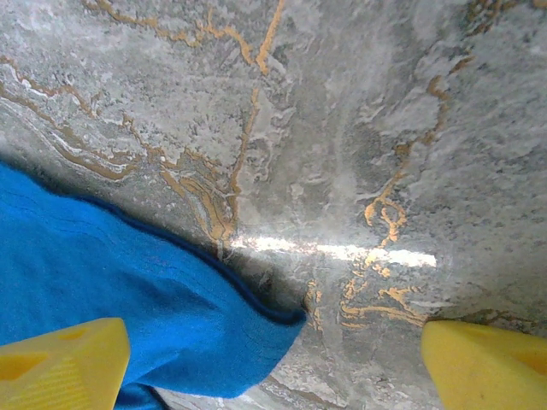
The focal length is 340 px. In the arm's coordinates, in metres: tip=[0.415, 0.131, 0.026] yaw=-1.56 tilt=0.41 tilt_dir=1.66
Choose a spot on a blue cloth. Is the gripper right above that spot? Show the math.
Blue cloth: pixel (80, 262)
Going straight down, the gripper lands at: (288, 311)
Error right in the picture: about -0.090 m
Error up in the picture: about -0.006 m (measured in the arm's xy plane; from this camera angle, the point appears above the landing spot)
Picture right, in the arm's axes = (cos(yaw), sin(yaw)) = (cos(-1.56), sin(-1.56)) = (0.011, -1.000)
Picture up, in the arm's axes = (-sin(yaw), cos(yaw)) = (1.000, 0.011)
Move = error right * picture right + error up * picture up = -0.090 * (0.011, -1.000) + (-0.006) * (1.000, 0.011) = (-0.007, 0.090) m
New position = tip + move = (0.415, 0.131) + (-0.007, 0.090) = (0.408, 0.221) m
Distance to move = sqrt((-0.007)^2 + 0.090^2) = 0.090 m
Lined up (within 0.02 m)? 0.090 >= 0.02, so no
